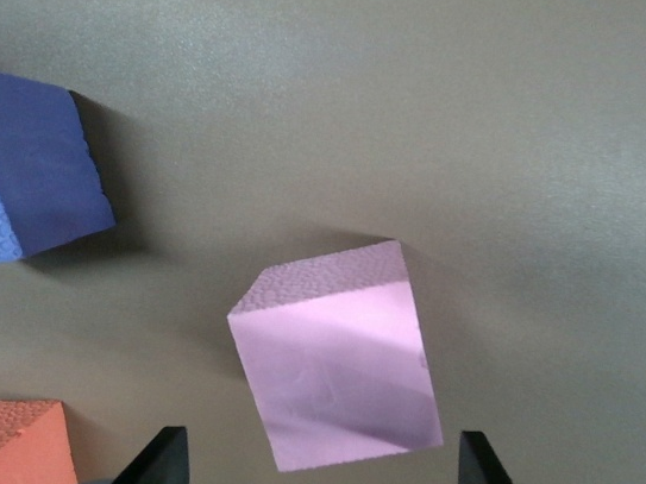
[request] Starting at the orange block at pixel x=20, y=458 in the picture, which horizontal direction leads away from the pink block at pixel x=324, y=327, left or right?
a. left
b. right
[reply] a
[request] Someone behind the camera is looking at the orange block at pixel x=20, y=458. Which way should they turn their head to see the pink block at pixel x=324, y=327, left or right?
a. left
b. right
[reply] b
